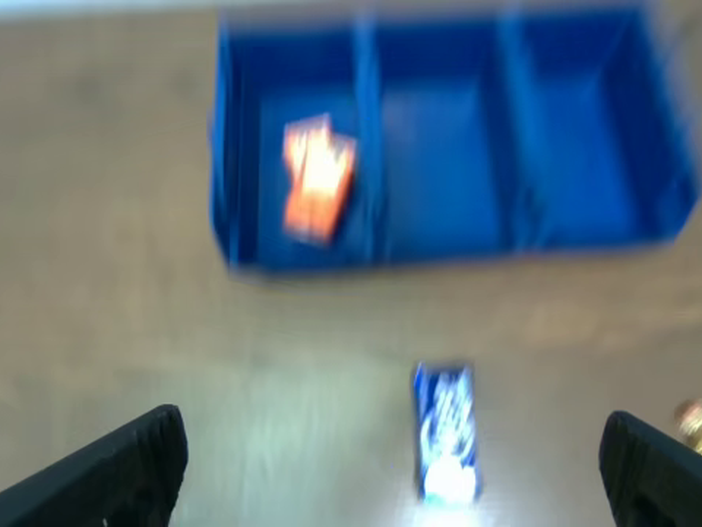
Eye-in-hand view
Dragging a cursor across the photo from the left edge to the right edge, which would it pass first, the small blue wrapped candy seen at (446, 436) or the orange wrapped candy seen at (316, 179)?
Answer: The orange wrapped candy.
If a tool must reach the orange wrapped candy seen at (316, 179) from the side facing the small blue wrapped candy seen at (446, 436), is that left or right, from the camera's view?
Answer: Right.
